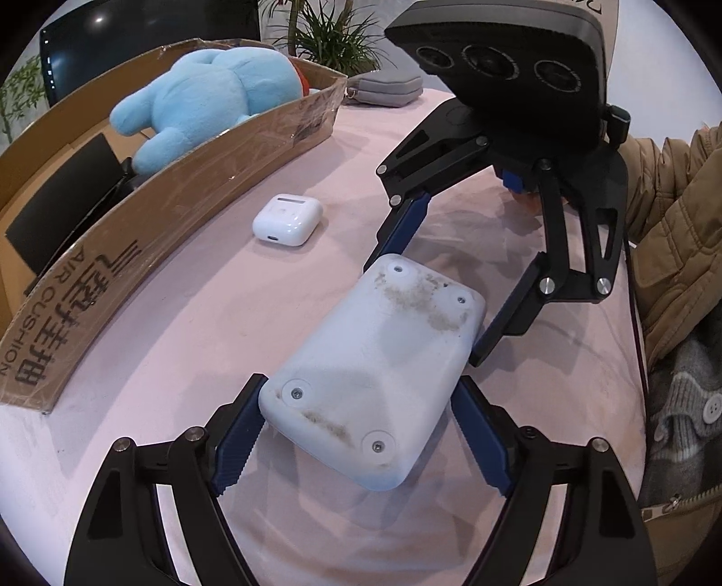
Quick one: pixel (205,496) or pixel (218,435), which is farther out from the camera? Format: JSON

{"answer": "pixel (218,435)"}

Does pixel (530,139) lie farther from the camera than pixel (372,290)? Format: JSON

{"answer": false}

Depth-wise, how much farther is pixel (238,366) than pixel (550,218), in millimeters? A rough figure will do. Format: JSON

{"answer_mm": 37}

So how far away from us is pixel (562,167) in this picture, in millimeters? A rough figure will do. Format: JSON

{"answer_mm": 87}

